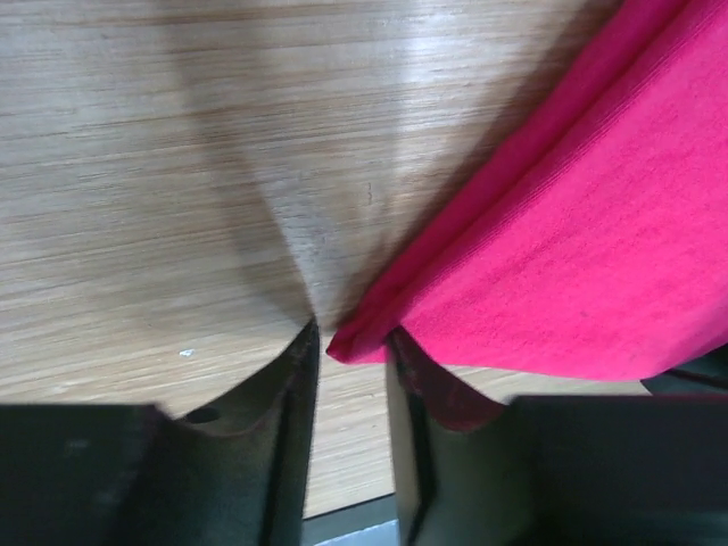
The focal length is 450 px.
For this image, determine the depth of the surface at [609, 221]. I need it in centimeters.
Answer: 13.3
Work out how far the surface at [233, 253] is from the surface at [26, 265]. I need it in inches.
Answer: 1.8
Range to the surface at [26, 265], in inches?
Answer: 3.9
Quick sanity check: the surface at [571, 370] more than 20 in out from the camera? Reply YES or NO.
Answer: NO
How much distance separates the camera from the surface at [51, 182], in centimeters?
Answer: 8.4
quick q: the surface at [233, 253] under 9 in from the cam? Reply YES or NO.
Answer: YES
